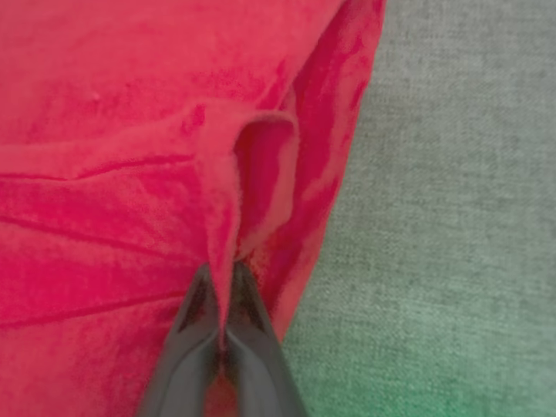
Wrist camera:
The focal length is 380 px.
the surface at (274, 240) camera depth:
97 mm
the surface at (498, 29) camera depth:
117 mm
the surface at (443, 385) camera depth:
91 mm
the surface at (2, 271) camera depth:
99 mm
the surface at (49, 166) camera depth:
100 mm
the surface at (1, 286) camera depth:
98 mm
